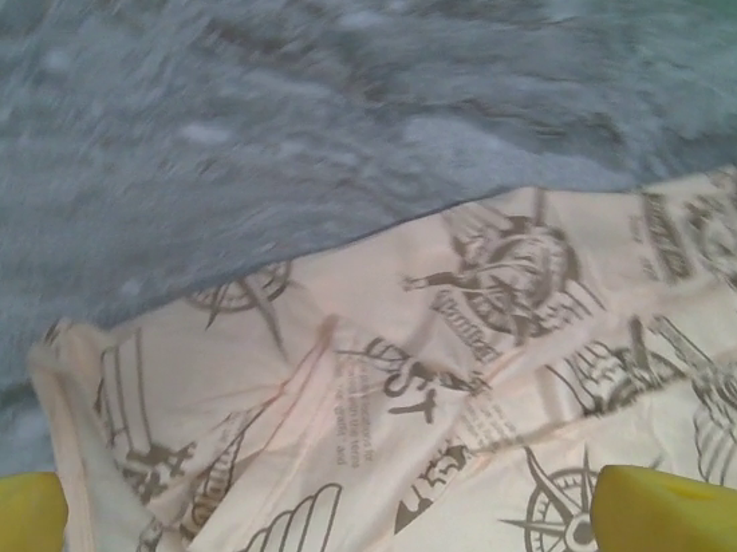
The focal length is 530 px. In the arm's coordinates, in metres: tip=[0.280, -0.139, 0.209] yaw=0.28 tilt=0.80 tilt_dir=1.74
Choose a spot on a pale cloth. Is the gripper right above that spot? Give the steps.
Pale cloth: pixel (369, 430)
Where the gripper would land: (282, 493)
Error right in the image: about 0.046 m
Error up in the image: about 0.034 m
Image right, in the arm's axes = (cos(yaw), sin(yaw)) = (cos(0.28), sin(0.28)) = (0.961, 0.276)
Image up, in the arm's axes = (-sin(yaw), cos(yaw)) = (-0.276, 0.961)
Move = error right * image right + error up * image up = 0.046 * (0.961, 0.276) + 0.034 * (-0.276, 0.961) = (0.035, 0.045) m
New position = tip + move = (0.280, -0.139) + (0.035, 0.045) = (0.315, -0.094) m
Distance to move = sqrt(0.035^2 + 0.045^2) = 0.057 m
Lined up (within 0.02 m)? 0.057 >= 0.02, so no
